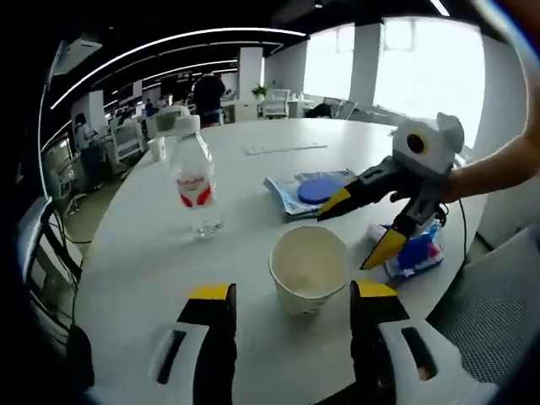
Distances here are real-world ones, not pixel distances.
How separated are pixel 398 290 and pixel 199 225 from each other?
294mm

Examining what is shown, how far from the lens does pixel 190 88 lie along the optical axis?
213.3 centimetres

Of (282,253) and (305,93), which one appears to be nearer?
(282,253)

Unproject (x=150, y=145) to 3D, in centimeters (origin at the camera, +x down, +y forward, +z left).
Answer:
(-22.5, 47.3, 49.2)

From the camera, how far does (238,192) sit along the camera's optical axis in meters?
0.36

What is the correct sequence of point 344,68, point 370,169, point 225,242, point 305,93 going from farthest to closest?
point 305,93
point 344,68
point 225,242
point 370,169

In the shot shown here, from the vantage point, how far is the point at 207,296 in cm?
8.5

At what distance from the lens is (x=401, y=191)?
0.20 metres

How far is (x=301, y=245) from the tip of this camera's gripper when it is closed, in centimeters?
5.0

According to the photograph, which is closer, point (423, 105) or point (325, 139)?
point (325, 139)

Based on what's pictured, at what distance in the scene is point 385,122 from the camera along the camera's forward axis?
2.03 m

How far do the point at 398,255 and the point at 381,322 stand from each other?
7.39 inches

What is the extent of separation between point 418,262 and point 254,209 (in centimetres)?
29.5

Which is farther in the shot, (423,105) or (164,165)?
(423,105)

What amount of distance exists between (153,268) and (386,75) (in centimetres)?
326.0

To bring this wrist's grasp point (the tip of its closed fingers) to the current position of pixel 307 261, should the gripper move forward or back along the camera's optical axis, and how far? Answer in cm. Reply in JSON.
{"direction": "forward", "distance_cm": 5.4}

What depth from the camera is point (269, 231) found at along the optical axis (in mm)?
273

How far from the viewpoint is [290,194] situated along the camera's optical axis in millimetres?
338

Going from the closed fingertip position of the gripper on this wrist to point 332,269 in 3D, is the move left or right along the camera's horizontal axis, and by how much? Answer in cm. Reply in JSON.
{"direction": "right", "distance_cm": 4.8}

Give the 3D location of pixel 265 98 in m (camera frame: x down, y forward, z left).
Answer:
(-2.043, 2.862, 0.411)

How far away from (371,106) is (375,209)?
9.403 ft

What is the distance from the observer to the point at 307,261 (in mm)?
179

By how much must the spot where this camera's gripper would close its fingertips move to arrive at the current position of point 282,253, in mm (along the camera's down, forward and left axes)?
(-9, 35, 2)

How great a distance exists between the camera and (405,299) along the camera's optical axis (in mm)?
176

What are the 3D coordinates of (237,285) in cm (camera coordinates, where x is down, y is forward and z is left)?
(9.4, 19.7, 6.1)

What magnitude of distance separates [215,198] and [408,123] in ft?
0.83

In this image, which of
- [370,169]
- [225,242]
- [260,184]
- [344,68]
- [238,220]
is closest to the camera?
[370,169]
